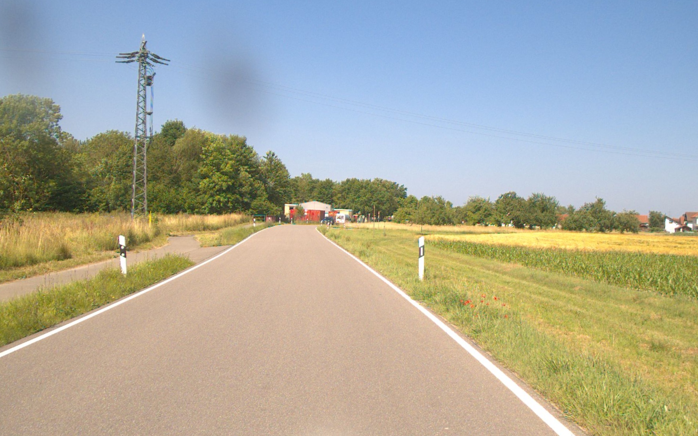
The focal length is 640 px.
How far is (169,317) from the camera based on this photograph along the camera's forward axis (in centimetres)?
1000

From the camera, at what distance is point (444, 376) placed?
6.26 metres

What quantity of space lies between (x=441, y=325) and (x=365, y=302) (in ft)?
8.79

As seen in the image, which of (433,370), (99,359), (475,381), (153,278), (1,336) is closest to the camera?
(475,381)

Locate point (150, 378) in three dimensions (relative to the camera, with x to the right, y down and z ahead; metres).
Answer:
(-1.90, 1.47, 6.14)

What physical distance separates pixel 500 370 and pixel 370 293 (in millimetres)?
6946

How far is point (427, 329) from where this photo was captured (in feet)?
29.5

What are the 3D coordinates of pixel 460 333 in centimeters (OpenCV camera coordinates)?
(151, 149, 864)

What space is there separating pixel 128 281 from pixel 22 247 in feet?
27.3

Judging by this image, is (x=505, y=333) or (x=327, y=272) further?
(x=327, y=272)

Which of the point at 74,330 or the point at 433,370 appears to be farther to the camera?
the point at 74,330

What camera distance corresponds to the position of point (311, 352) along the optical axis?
24.2ft

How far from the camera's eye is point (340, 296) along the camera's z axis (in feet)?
42.3

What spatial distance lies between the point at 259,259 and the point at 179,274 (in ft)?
21.4

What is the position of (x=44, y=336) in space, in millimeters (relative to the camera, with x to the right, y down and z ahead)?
(-3930, 1467, 8251)

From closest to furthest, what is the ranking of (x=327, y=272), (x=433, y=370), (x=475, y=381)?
(x=475, y=381) < (x=433, y=370) < (x=327, y=272)

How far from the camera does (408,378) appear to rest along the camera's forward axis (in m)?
6.31

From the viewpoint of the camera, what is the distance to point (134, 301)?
467 inches

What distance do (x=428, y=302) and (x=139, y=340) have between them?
5.53m

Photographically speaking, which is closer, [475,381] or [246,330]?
[475,381]

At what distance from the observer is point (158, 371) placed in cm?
646

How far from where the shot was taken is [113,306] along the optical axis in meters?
11.1

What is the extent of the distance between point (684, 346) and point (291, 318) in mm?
7438
